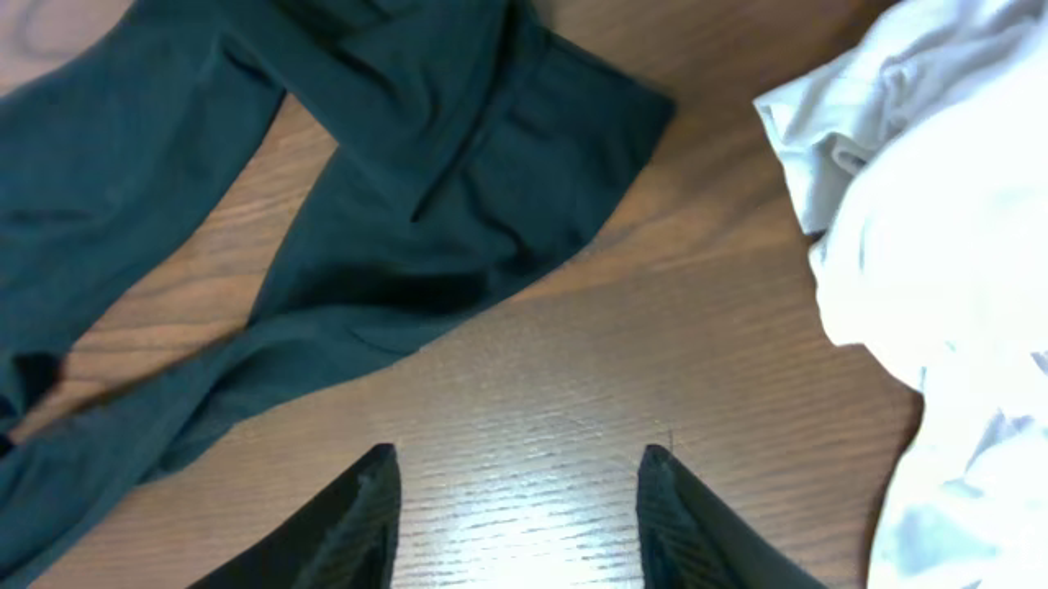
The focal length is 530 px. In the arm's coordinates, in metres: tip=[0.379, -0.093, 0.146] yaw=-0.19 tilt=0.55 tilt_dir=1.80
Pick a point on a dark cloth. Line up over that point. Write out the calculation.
Dark cloth: pixel (496, 131)
Spot straight below the gripper: (603, 392)
Gap right in the picture ≈ -0.052 m
Gap up in the picture ≈ 0.126 m
Picture right, in the arm's axes = (cos(yaw), sin(yaw)) = (cos(-0.19), sin(-0.19)) = (0.982, -0.189)
Picture up, in the arm's axes = (-sin(yaw), cos(yaw)) = (0.189, 0.982)
Move = gap right · picture right + gap up · picture up = -0.052 · (0.982, -0.189) + 0.126 · (0.189, 0.982) = (-0.027, 0.134) m
Goal = tip + move = (0.379, -0.093) + (-0.027, 0.134) = (0.352, 0.041) m
Distance to move = √((-0.027)² + 0.134²) = 0.137 m
Lined up already (within 0.02 m)? 0.137 ≥ 0.02, so no
